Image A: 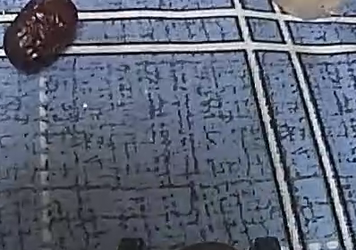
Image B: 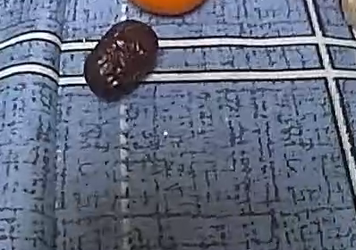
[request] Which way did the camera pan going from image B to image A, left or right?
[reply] Right
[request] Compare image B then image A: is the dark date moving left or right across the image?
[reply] Left
